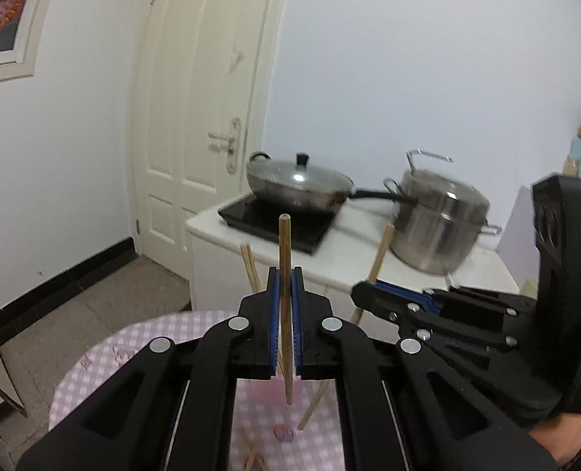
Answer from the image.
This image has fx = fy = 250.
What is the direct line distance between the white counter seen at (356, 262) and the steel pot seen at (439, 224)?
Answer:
22.6 cm
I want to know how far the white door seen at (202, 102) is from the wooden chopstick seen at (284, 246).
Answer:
113.1 cm
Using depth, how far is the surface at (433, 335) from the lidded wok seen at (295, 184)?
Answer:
54.9 cm
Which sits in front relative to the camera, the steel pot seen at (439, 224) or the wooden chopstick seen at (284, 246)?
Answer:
the wooden chopstick
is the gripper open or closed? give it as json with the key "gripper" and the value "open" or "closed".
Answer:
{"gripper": "closed"}
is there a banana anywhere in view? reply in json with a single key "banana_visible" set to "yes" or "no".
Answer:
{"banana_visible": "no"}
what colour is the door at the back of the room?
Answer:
the door is white.
